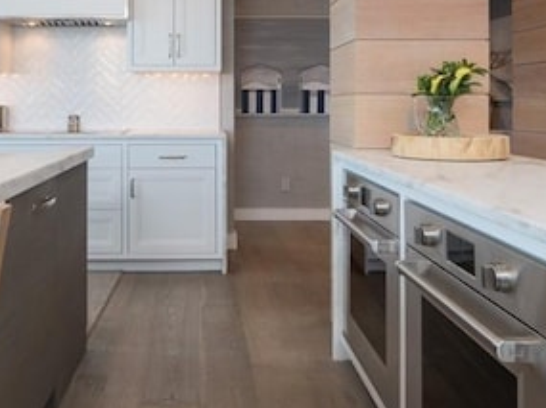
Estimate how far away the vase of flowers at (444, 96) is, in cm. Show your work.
Edges: (449, 60), (449, 135)
Real size ≈ 26.9 cm
Size in pixels = 135 - 60 = 75 px
Focal length ≈ 610 px
Distance = focal length · real size / size in pixels = 610 · 26.9 / 75 = 218.8 cm
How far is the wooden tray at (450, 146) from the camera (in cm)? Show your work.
Edges: (390, 148), (510, 147)
Real size ≈ 40.2 cm
Size in pixels = √((510 - 390)² + (148 - 147)²) = 120 px
Distance = focal length · real size / size in pixels = 610 · 40.2 / 120 = 204.3 cm
